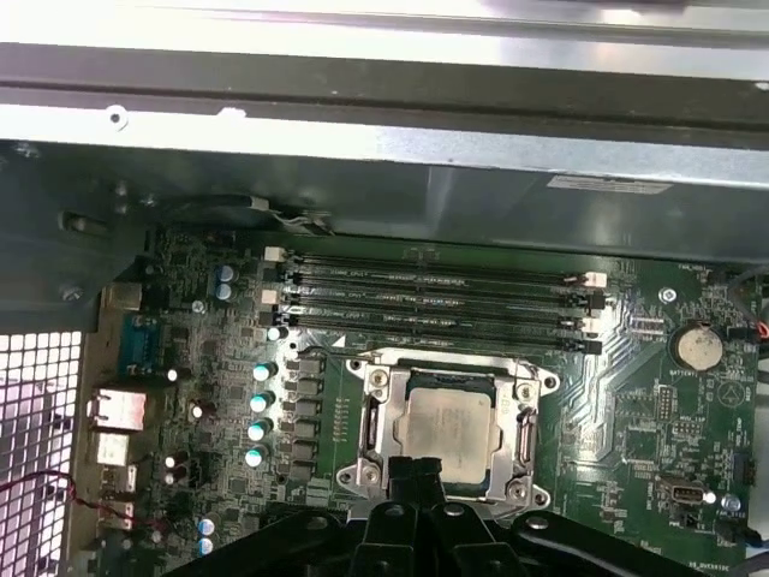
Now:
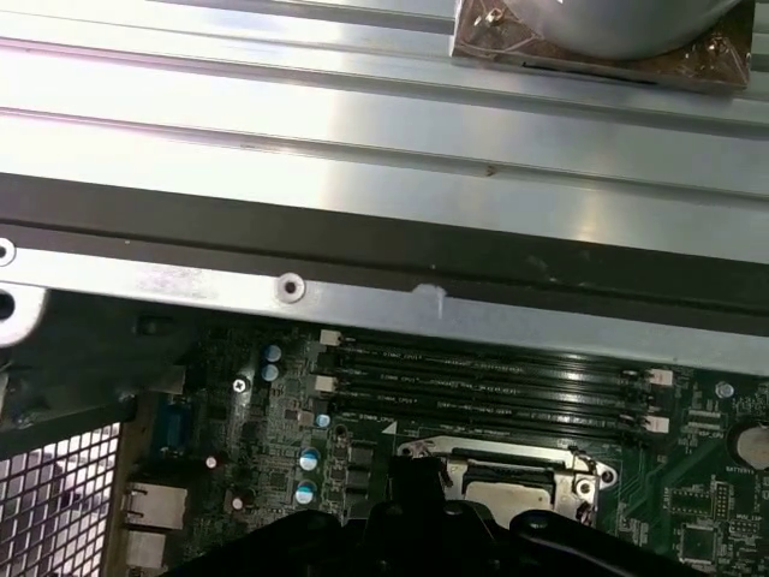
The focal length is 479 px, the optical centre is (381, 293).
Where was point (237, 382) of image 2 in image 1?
[196, 303]
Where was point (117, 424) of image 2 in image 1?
[78, 333]
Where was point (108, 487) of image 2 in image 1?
[73, 390]
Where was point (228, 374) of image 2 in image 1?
[188, 296]
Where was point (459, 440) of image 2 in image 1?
[404, 351]
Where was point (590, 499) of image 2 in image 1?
[531, 403]
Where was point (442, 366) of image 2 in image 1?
[386, 280]
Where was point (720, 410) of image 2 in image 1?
[663, 315]
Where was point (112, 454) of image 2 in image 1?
[75, 361]
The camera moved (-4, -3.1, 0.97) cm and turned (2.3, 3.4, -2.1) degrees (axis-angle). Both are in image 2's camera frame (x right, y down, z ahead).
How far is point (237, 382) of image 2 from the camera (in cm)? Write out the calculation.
In image 1: (196, 303)
Lens distortion: small
Corrected for the turn = (196, 303) rotated by (-2.3, -3.4, 2.1) degrees = (162, 315)
Parallax in x = 162 − 237 = -75 px
Pixels from centre = 162 − 381 = -219 px
Depth = (focal length × move right − pixels from centre × move ahead) ÷ parallax = (479 × (-4) − (-219) × 0.97) ÷ (-75) = (-1916 − (-212.43)) ÷ (-75) = -1703.57 ÷ (-75) = 22.7 cm
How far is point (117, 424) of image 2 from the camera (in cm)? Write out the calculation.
In image 1: (78, 333)
Lens distortion: small
Corrected for the turn = (78, 333) rotated by (-2.3, -3.4, 2.1) degrees = (34, 342)
Parallax in x = 34 − 117 = -83 px
Pixels from centre = 34 − 381 = -347 px
Depth = (focal length × move right − pixels from centre × move ahead) ÷ parallax = (479 × (-4) − (-347) × 0.97) ÷ (-83) = (-1916 − (-336.59)) ÷ (-83) = -1579.41 ÷ (-83) = 19.0 cm
